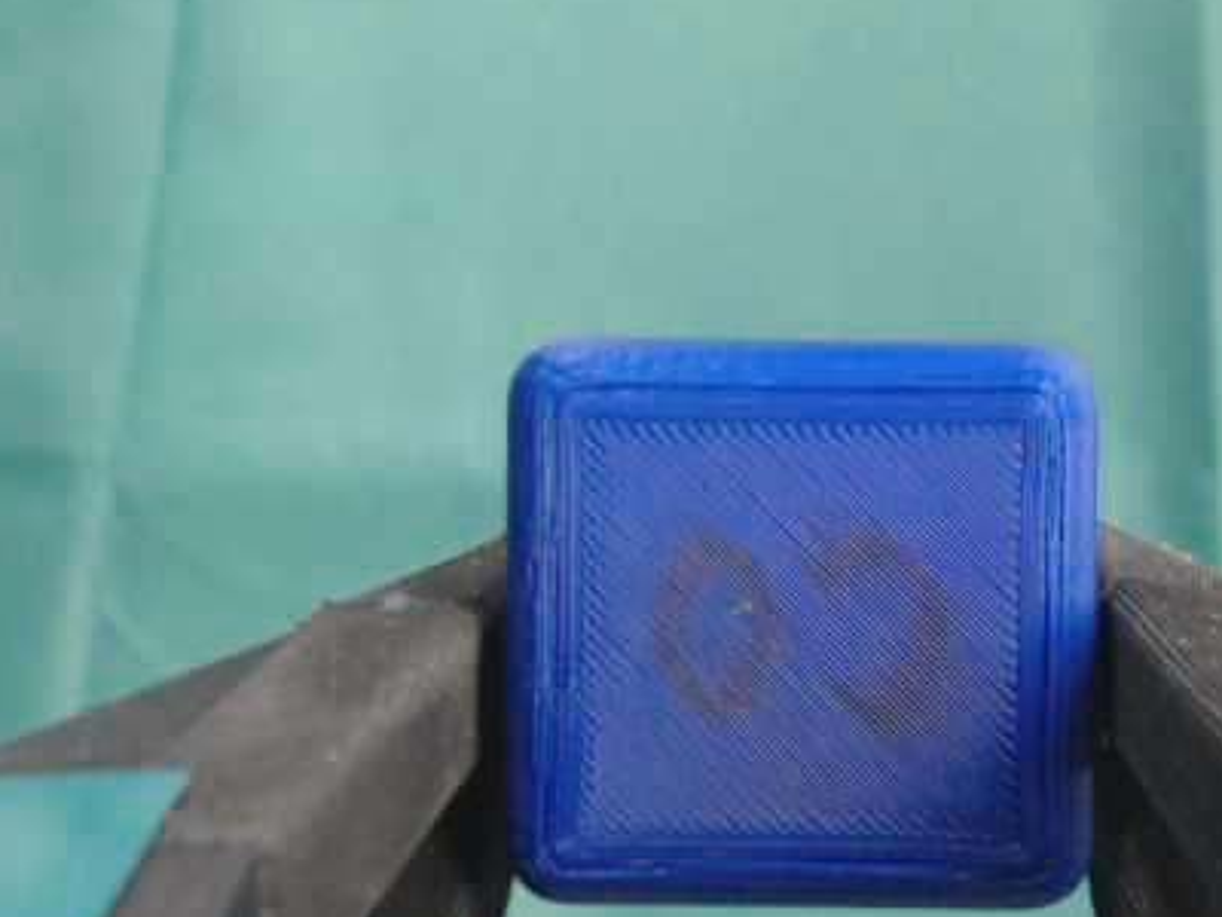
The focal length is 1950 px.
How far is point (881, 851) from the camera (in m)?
0.138
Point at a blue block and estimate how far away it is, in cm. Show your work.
Position in the image: (804, 579)
Endpoints: (512, 620), (1095, 627)
Size in the image = √((1095 - 512)² + (627 - 620)²) = 583 px
True size ≈ 4.2 cm
Distance from the camera = focal length · true size / size in the image = 1950 · 4.2 / 583 = 14.0 cm
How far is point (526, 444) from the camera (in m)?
0.140
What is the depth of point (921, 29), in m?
0.454
